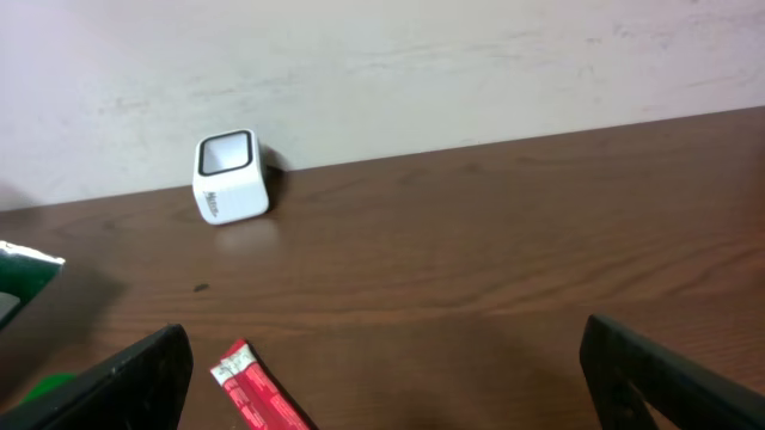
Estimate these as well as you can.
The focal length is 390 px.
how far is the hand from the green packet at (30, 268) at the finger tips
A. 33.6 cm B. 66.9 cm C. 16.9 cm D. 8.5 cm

A.

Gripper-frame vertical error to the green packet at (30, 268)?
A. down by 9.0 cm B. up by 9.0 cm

A.

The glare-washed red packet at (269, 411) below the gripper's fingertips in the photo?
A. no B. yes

B.

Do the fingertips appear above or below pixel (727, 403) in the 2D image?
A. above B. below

A.

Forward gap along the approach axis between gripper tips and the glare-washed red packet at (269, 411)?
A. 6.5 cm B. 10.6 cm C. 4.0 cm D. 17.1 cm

B.

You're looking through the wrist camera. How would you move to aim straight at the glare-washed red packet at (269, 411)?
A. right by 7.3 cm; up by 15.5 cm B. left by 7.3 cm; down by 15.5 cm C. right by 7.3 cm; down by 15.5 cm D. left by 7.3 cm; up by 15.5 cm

B.

